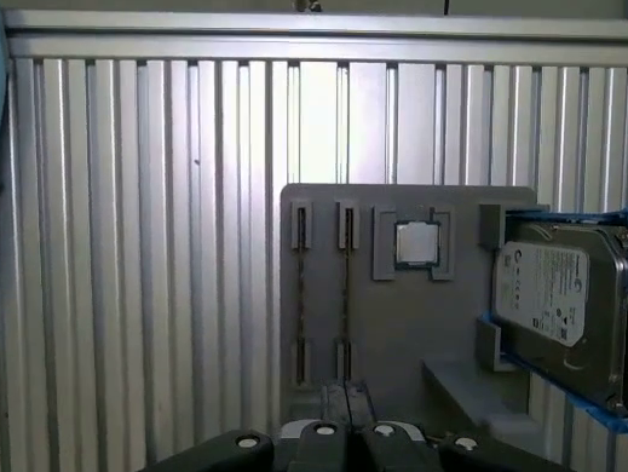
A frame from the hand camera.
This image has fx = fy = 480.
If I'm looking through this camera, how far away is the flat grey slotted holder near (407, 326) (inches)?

15.2

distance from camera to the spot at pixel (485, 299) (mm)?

389

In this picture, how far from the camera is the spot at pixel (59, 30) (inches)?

14.5

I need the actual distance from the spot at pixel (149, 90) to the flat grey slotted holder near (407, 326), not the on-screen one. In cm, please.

27.8

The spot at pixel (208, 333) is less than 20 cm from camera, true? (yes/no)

No.

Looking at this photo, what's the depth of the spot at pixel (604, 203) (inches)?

15.7

